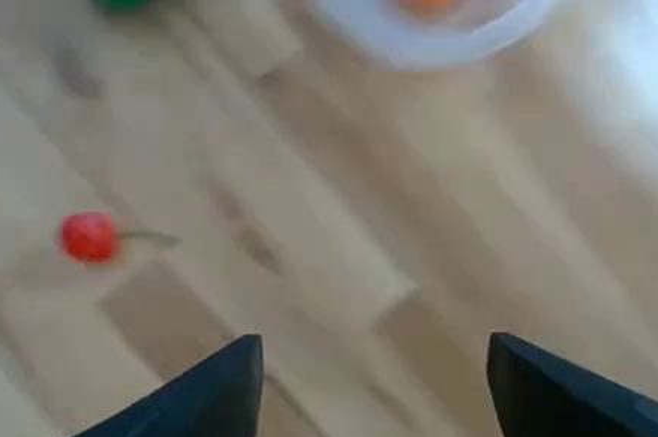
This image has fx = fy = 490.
Side to side, the width of the small red cherry is about 29 mm.
